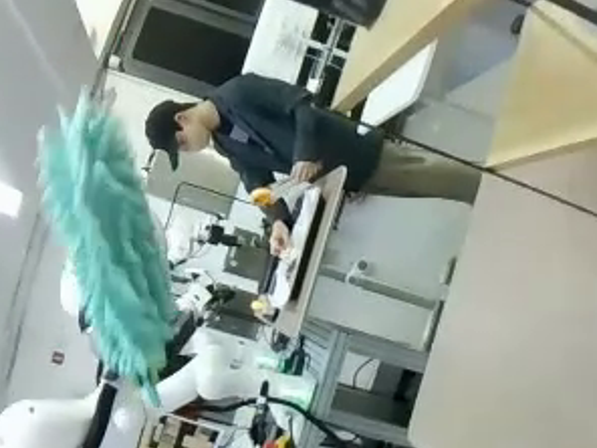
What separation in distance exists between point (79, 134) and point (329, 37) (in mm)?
4817

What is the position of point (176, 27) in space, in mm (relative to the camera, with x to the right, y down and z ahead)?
(-1013, -1626, 5886)

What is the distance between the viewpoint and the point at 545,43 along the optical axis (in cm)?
70.1

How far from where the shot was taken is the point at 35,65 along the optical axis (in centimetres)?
431.5

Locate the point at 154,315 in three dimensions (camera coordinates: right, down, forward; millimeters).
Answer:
(-122, 75, 607)

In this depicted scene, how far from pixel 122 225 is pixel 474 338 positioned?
24.64 inches

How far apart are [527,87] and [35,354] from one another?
17.186 feet

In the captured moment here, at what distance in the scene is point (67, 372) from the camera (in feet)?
17.569

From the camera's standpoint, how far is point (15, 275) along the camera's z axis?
16.681 feet

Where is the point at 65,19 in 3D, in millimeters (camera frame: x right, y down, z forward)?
(-1570, -1393, 4681)

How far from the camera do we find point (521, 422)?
809mm

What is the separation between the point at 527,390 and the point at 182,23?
5531mm

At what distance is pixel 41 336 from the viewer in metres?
5.317

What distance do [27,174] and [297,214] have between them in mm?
2828

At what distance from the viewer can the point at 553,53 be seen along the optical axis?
26.69 inches

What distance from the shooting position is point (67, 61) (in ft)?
16.414

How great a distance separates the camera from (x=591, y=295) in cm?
75.6
